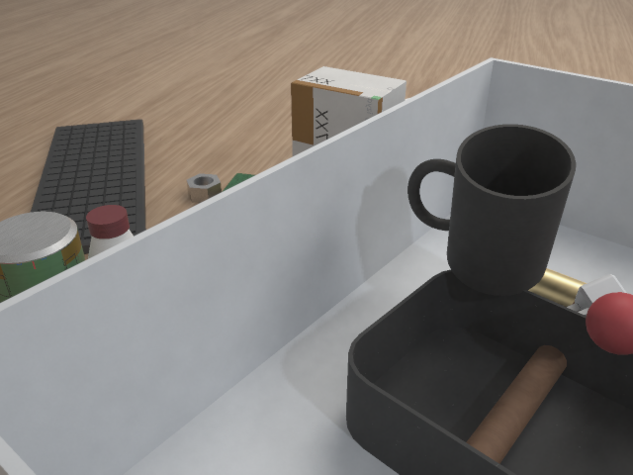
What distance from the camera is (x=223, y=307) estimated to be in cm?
43.0

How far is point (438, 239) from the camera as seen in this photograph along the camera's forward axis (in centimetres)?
65.8

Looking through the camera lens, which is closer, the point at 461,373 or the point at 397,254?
the point at 461,373

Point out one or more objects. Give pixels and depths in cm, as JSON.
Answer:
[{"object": "keyboard", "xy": [95, 173], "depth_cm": 76.6}, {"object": "ball", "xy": [620, 323], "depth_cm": 39.8}, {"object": "mug", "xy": [497, 224], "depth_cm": 42.1}, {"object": "nut", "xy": [203, 187], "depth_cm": 72.6}]

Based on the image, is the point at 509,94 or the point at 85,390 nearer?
the point at 85,390

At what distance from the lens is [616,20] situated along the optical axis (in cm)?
153.7

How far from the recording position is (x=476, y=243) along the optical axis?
447 mm

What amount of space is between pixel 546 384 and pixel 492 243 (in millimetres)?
114

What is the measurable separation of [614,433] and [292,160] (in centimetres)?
30.4

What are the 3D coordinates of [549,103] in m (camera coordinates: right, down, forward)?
(0.245, -0.141, 0.635)

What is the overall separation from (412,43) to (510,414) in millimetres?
1101

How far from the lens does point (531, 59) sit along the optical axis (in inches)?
49.04

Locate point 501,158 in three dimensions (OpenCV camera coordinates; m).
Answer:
(0.146, -0.062, 0.474)

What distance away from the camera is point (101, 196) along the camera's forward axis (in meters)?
0.714

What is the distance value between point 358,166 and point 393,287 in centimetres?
13.8

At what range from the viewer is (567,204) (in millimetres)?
669

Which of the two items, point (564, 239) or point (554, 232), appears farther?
point (564, 239)

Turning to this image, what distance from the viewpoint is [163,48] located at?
133.3 centimetres
